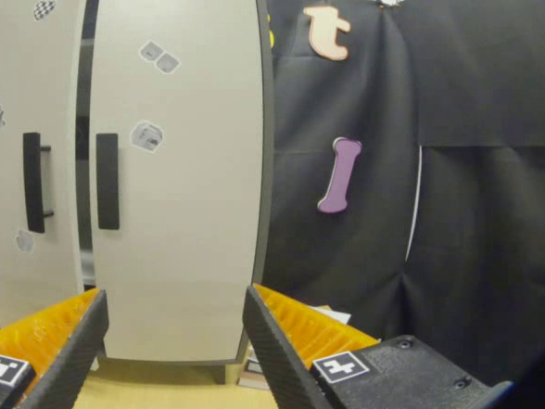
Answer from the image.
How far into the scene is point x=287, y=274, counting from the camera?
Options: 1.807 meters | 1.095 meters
1.095 meters
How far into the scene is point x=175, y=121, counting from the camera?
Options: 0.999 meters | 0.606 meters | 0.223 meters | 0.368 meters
0.368 meters
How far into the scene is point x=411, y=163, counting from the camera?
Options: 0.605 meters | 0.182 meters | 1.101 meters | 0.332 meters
1.101 meters
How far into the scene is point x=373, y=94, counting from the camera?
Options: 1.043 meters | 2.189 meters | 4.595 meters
1.043 meters
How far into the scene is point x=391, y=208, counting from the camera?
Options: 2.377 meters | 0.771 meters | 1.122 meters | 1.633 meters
1.122 meters
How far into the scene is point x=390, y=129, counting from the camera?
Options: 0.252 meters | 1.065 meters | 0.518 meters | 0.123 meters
1.065 meters
